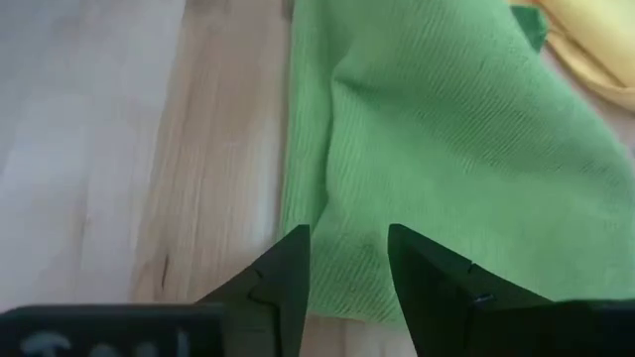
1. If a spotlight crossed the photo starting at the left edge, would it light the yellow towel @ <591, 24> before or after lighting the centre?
after
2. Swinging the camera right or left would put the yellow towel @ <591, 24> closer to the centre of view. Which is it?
right
